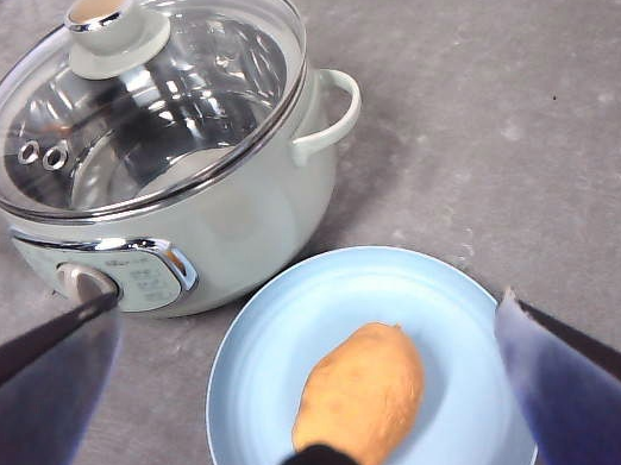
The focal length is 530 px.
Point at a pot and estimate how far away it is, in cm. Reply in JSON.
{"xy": [154, 150], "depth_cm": 47.0}
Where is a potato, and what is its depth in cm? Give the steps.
Location: (363, 394)
Edges: (342, 451), (387, 326)
Span in pixels = sqrt((387 - 342)**2 + (451 - 326)**2) = 133 px
True span ~ 7.6 cm
Distance = focal length * true span / span in pixels = 530 * 7.6 / 133 = 30.3 cm
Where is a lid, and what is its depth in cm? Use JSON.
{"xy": [143, 98], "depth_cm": 45.3}
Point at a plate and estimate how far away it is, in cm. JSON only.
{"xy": [469, 441], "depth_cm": 31.8}
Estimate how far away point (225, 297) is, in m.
0.377
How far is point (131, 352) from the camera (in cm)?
39.9
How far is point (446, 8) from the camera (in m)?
0.594
